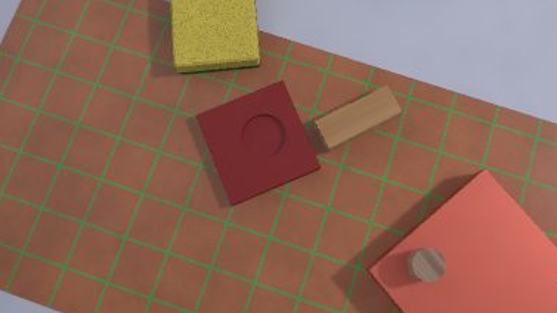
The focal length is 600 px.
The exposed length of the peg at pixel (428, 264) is 2.5 cm.
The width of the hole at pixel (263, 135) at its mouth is 3.9 cm.
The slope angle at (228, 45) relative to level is 0 deg.
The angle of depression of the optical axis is 80 deg.
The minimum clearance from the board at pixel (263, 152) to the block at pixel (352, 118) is 1.0 cm.
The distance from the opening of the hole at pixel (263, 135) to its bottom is 0.5 cm.
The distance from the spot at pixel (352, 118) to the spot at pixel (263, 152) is 8.2 cm.
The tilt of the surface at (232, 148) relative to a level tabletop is 0 deg.
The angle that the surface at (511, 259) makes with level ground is 0 deg.
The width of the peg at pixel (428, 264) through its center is 2.5 cm.
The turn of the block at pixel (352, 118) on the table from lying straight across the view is 26 deg.
